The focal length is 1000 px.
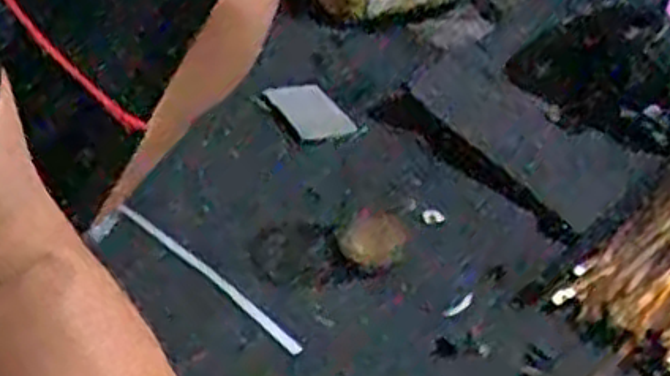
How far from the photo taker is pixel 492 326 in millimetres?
749

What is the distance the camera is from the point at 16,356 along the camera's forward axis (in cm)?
33.6

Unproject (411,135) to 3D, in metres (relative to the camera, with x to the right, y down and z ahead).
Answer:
(0.068, -0.047, 0.898)

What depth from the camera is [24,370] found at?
0.34m

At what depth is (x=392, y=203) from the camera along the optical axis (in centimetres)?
83.2

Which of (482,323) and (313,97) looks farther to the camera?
(313,97)

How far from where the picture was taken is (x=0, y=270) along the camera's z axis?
342 millimetres

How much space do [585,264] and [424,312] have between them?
13.5 centimetres

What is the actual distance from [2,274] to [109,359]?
0.158 feet

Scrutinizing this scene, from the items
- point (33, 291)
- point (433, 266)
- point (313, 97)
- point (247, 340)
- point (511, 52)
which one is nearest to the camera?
point (33, 291)

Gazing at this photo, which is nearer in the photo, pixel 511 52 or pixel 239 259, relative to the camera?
pixel 239 259

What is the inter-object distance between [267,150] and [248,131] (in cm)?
2.6

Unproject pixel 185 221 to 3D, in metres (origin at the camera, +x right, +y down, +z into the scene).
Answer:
(-0.121, 0.028, 0.804)

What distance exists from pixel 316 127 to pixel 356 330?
20.8 cm

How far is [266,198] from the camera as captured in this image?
0.82m

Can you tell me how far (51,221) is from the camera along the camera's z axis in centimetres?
35.3

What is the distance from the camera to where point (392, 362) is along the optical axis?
28.62 inches

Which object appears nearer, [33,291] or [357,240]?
[33,291]

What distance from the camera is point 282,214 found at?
32.28 inches

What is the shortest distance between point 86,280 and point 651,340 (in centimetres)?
50.7

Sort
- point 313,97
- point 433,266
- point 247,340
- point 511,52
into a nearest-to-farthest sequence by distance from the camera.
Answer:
1. point 247,340
2. point 433,266
3. point 313,97
4. point 511,52

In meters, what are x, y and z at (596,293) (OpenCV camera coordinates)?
(0.199, 0.081, 0.775)

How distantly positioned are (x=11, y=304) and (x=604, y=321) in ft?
1.75
